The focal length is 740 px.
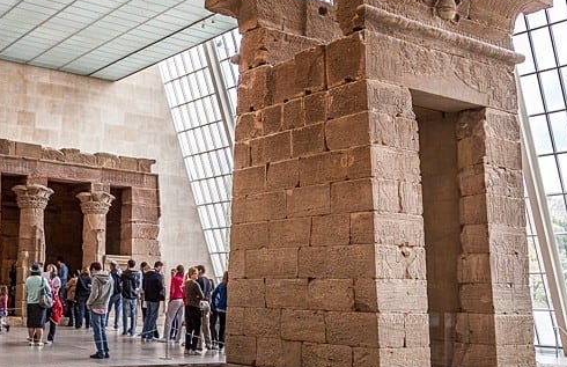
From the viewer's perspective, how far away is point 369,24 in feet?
31.7

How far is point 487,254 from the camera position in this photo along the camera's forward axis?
10.5 metres

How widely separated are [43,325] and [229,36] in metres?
18.9

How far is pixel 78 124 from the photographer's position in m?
30.9

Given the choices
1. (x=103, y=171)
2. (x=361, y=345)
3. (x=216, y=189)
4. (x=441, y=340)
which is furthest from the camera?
(x=216, y=189)

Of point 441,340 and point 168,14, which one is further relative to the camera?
point 168,14

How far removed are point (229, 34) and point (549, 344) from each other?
16120 mm

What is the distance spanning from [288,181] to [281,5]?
3.01 metres

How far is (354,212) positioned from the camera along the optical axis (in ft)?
30.8

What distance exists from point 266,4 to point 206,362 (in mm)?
5565

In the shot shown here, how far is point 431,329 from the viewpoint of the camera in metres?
11.4

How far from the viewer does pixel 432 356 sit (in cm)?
1135

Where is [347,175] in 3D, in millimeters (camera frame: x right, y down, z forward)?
(818, -103, 9546)

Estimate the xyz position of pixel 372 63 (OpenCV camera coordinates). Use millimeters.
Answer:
(1128, -1539, 9573)

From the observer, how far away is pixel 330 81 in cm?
998

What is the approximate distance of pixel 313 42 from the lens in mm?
12151

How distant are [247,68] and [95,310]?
14.4ft

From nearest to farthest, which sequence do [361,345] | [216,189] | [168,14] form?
[361,345] < [168,14] < [216,189]

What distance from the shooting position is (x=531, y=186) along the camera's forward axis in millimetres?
20678

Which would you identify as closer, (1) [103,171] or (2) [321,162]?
(2) [321,162]

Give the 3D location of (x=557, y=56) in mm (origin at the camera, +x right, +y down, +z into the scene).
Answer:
(7298, -3399, 20246)

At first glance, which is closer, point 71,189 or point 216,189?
point 71,189

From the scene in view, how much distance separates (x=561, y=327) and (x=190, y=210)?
18086 mm
